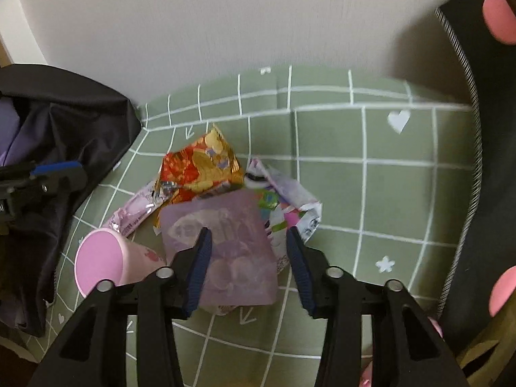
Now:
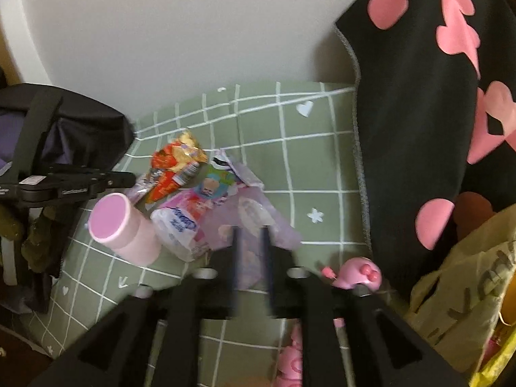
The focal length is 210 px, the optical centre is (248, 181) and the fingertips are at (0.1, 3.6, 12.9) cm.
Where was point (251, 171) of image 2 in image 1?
[304, 188]
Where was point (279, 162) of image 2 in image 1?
[354, 193]
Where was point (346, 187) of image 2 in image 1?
[434, 237]
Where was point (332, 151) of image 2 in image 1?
[428, 189]
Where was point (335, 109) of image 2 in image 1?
[439, 130]
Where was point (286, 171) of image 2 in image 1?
[362, 206]
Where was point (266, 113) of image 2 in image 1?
[336, 117]
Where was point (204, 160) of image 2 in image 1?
[239, 179]
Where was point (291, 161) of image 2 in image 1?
[369, 194]
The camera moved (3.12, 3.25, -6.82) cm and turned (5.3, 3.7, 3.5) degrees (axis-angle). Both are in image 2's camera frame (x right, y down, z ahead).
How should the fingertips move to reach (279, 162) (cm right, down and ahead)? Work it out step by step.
Same point in image 1: (354, 193)
Lens distortion: too large to triangulate
Depth by eye ≈ 19.5 cm
Right of the camera = (x - centre x) * depth / focal length = (279 - 248) * 19.5 / 210 = 2.9 cm
Down from the camera = (y - centre y) * depth / focal length = (162 - 181) * 19.5 / 210 = -1.8 cm
From the fingertips = (right, down, depth) - fingertips = (2.9, -1.8, 19.5) - (0.1, 3.6, 12.9) = (2.8, -5.4, 6.6) cm
Would closing now pinch that exact spot? no
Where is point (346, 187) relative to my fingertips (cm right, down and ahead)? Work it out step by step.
Same point in image 1: (434, 237)
Lens distortion: too large to triangulate
Depth by eye ≈ 16.1 cm
Right of the camera ≈ 8.2 cm
Down from the camera ≈ 0.5 cm
From the fingertips = (right, down, depth) - fingertips = (8.2, 0.5, 16.1) - (0.1, 3.6, 12.9) = (8.1, -3.1, 3.2) cm
Would closing now pinch that exact spot? no
